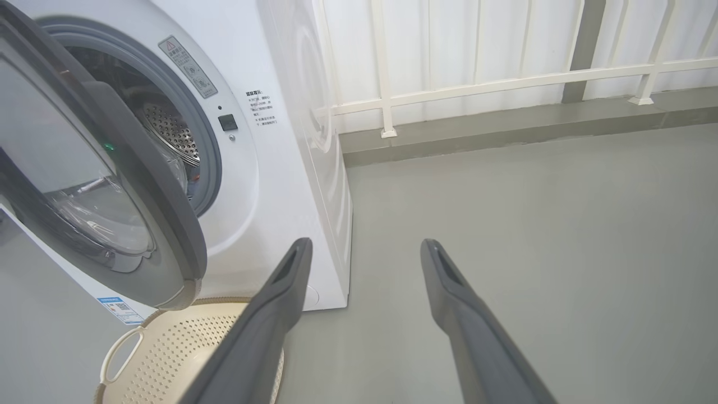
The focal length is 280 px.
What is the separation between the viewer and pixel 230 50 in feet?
1.033

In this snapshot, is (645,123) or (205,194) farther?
(645,123)

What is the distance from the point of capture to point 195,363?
563 millimetres

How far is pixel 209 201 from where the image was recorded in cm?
45.4

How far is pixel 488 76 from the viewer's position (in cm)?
107.5

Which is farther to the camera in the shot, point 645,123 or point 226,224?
point 645,123

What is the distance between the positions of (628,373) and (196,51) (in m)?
0.774

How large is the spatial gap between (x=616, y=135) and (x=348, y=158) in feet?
3.287

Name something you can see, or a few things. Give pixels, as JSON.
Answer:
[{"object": "drum", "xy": [168, 132]}]

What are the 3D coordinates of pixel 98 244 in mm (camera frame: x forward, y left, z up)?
(445, 425, -70)

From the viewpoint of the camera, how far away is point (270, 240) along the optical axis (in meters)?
0.480

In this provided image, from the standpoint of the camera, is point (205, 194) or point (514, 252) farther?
point (514, 252)

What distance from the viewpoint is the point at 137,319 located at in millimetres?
635

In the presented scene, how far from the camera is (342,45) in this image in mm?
1020

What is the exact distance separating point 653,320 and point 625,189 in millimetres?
437

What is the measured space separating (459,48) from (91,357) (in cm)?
145.6

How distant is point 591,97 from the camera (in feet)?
3.694

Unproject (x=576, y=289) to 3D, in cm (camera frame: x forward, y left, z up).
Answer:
(53.6, -44.9, -17.5)
